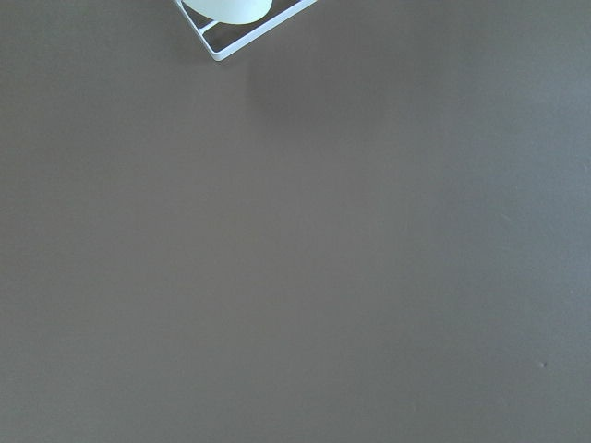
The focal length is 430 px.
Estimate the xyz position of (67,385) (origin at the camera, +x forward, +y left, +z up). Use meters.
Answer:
(0.361, 0.192, -0.136)

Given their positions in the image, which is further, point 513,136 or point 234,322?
point 513,136

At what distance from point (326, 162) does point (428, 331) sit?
0.176 m

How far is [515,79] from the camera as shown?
40.3cm

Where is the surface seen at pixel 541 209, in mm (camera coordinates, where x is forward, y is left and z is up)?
(397, -227, 14)

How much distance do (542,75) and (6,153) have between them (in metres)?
0.492

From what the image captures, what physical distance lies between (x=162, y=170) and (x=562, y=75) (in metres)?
0.384

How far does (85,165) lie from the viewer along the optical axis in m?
0.374

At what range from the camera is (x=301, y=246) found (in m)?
0.381

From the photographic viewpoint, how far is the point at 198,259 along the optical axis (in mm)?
375

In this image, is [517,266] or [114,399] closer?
[114,399]

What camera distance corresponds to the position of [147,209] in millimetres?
374

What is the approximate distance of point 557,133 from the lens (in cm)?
40.3

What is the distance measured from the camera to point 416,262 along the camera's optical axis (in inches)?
15.21

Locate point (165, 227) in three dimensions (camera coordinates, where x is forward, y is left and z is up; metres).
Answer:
(0.374, 0.114, -0.003)

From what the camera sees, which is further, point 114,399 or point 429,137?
point 429,137

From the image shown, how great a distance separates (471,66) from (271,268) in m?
0.263

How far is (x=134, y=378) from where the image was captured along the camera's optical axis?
365 millimetres

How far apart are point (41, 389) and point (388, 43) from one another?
43.0cm

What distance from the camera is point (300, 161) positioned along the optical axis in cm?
38.5

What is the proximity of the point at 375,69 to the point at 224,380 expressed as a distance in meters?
0.309
